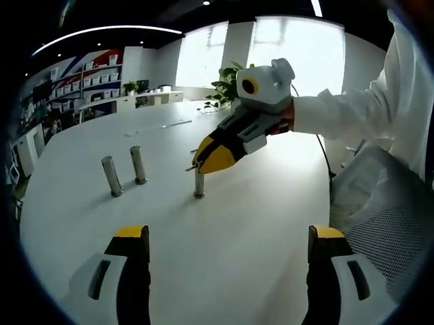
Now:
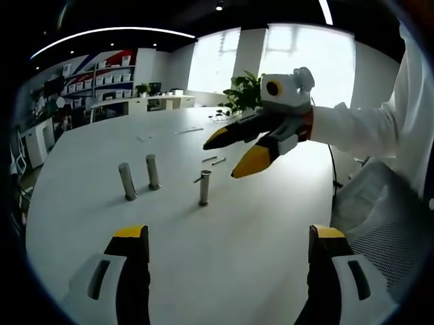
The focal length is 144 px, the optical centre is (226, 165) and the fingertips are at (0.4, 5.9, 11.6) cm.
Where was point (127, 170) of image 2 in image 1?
[110, 165]
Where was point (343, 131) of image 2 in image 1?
[327, 118]
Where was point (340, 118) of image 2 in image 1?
[324, 106]
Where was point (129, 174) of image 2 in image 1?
[113, 168]
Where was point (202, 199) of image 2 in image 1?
[197, 190]
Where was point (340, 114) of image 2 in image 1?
[323, 102]
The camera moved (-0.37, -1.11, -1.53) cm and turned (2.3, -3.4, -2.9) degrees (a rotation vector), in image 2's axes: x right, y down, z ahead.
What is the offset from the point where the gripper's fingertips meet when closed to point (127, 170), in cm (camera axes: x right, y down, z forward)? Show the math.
In image 1: (110, 165)
Lens distortion: too large to triangulate
Depth by eye: about 18.8 cm
Right of the camera: about -15.6 cm
Down from the camera: about 0.9 cm
From the fingertips = (right, down, depth) - fingertips = (-15.6, 0.9, 18.8) - (0.4, 5.9, 11.6) = (-16.0, -5.0, 7.2) cm
Between the fingers? no
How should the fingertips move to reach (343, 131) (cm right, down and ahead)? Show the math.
In image 1: (327, 118)
Lens distortion: too large to triangulate
Depth by eye: about 18.8 cm
Right of the camera: about 21.0 cm
Down from the camera: about -6.1 cm
From the fingertips = (right, down, depth) - fingertips = (21.0, -6.1, 18.8) - (0.4, 5.9, 11.6) = (20.6, -12.0, 7.2) cm
Between the fingers? no
